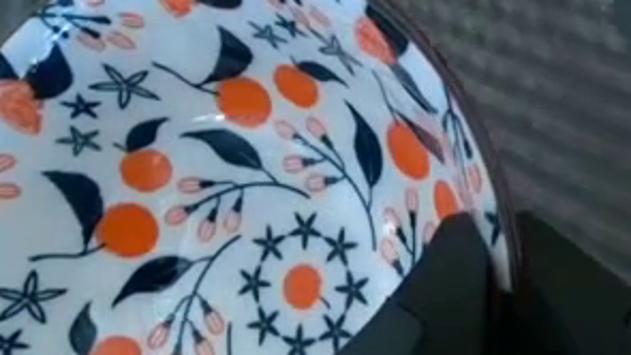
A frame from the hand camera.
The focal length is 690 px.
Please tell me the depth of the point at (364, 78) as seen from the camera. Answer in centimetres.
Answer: about 12.8 centimetres
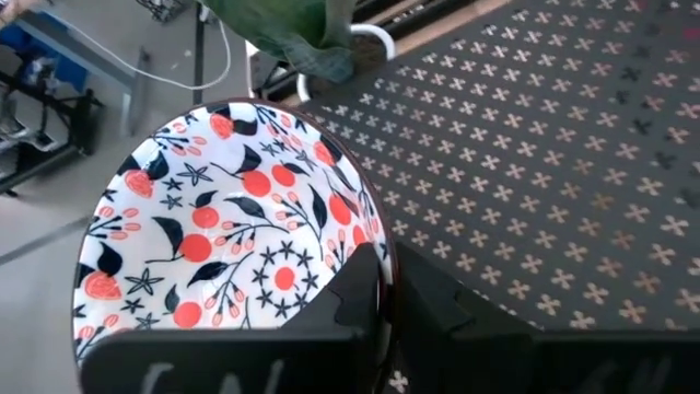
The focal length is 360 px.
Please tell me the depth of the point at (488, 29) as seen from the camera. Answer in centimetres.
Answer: about 17.3 centimetres
